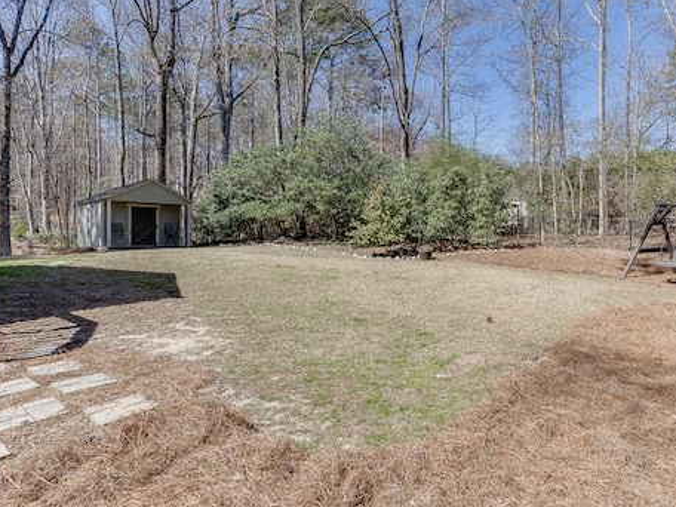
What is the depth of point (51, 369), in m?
3.025
